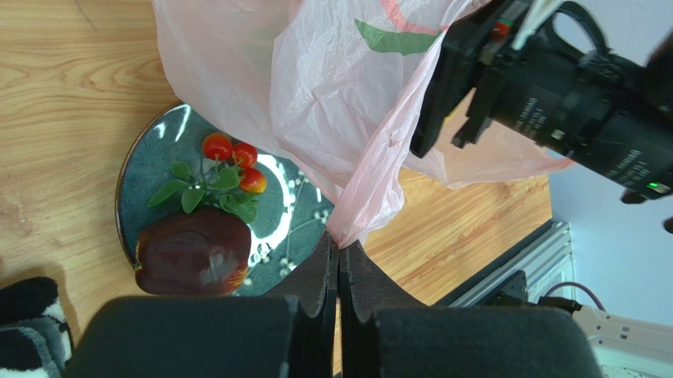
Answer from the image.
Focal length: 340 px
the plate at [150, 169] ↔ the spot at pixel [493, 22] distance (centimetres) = 26.7
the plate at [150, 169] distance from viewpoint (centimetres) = 27.7
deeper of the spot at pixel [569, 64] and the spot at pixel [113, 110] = spot at pixel [113, 110]
